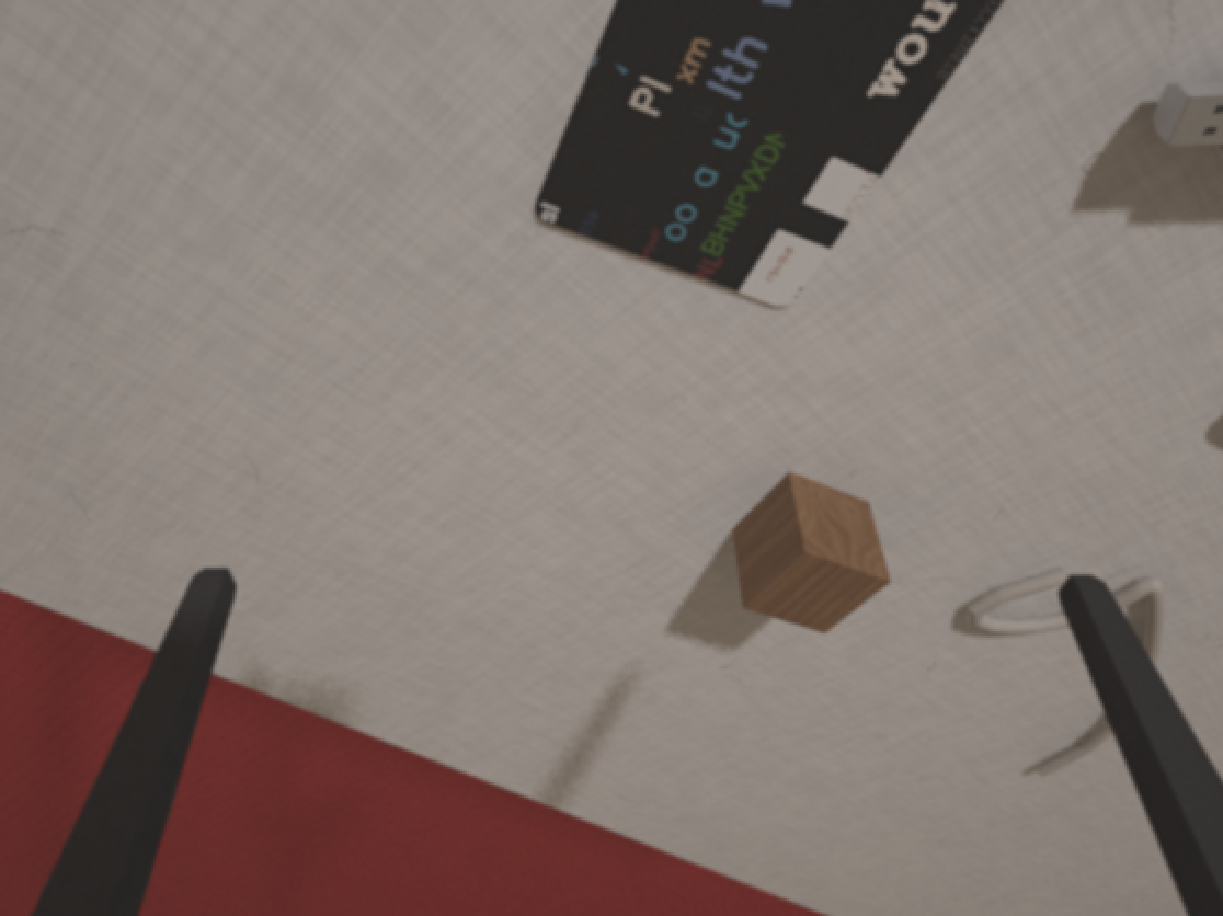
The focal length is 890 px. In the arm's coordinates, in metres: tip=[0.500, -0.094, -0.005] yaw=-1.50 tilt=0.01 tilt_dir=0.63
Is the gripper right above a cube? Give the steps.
Cube: pixel (809, 555)
Going straight down, the gripper lands at: (634, 234)
Offset right in the image: about 0.042 m
Offset up in the image: about -0.064 m
Image right, in the arm's axes = (cos(yaw), sin(yaw)) = (cos(-1.50), sin(-1.50)) = (0.071, -0.997)
Image up, in the arm's axes = (-sin(yaw), cos(yaw)) = (0.997, 0.071)
Move = offset right * image right + offset up * image up = 0.042 * (0.071, -0.997) + (-0.064) * (0.997, 0.071) = (-0.061, -0.046) m
New position = tip + move = (0.500, -0.094) + (-0.061, -0.046) = (0.439, -0.140) m
Distance to move = sqrt((-0.061)^2 + (-0.046)^2) = 0.076 m
Lined up (within 0.02 m)? 0.076 >= 0.02, so no
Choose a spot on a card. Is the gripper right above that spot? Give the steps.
Card: pixel (759, 104)
Going straight down, the gripper lands at: (634, 234)
Offset right in the image: about 0.019 m
Offset up in the image: about 0.025 m
Image right, in the arm's axes = (cos(yaw), sin(yaw)) = (cos(-1.50), sin(-1.50)) = (0.071, -0.997)
Image up, in the arm's axes = (-sin(yaw), cos(yaw)) = (0.997, 0.071)
Move = offset right * image right + offset up * image up = 0.019 * (0.071, -0.997) + 0.025 * (0.997, 0.071) = (0.026, -0.017) m
New position = tip + move = (0.500, -0.094) + (0.026, -0.017) = (0.526, -0.111) m
Distance to move = sqrt(0.026^2 + (-0.017)^2) = 0.031 m
Lined up (within 0.02 m)? 0.031 >= 0.02, so no
